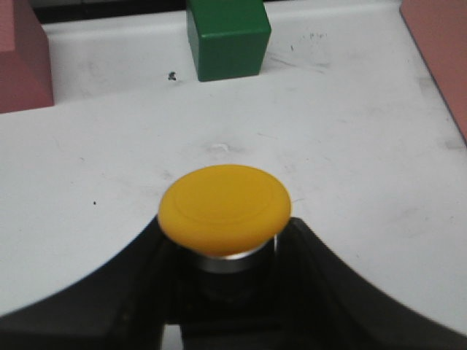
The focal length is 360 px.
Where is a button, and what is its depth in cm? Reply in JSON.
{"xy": [221, 211], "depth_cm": 10.1}
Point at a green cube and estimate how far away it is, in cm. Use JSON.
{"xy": [229, 30], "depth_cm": 23.0}
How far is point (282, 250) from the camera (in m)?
0.112
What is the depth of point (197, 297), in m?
0.109
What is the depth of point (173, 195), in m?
0.107
